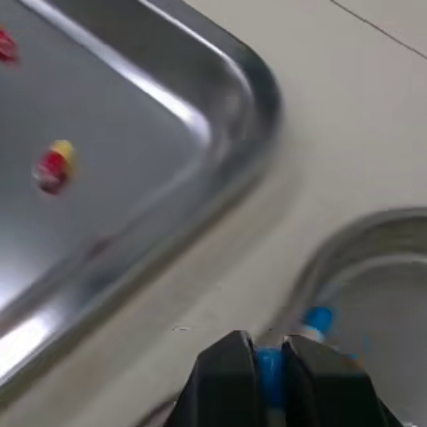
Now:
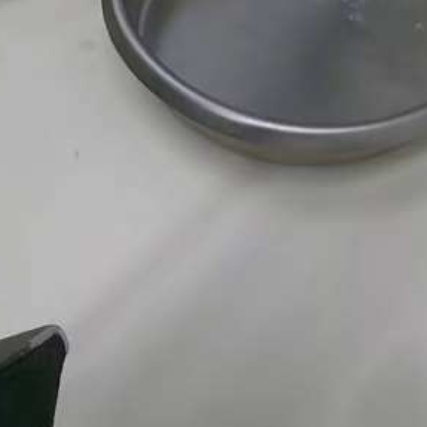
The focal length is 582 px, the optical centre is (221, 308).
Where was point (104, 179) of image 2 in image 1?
out of view
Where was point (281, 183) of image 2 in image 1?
out of view
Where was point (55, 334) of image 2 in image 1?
on the gripper
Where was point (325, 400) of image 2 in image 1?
out of view
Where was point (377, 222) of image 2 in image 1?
out of view
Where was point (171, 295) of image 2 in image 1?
out of view
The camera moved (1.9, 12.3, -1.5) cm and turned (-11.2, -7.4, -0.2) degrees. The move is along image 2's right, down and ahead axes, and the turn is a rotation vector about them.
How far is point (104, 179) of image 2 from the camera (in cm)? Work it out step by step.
In image 1: out of view, so can't triangulate
Depth by eye ≈ 17.0 cm
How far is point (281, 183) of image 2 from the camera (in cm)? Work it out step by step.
In image 1: out of view, so can't triangulate
Depth by eye ≈ 16.7 cm
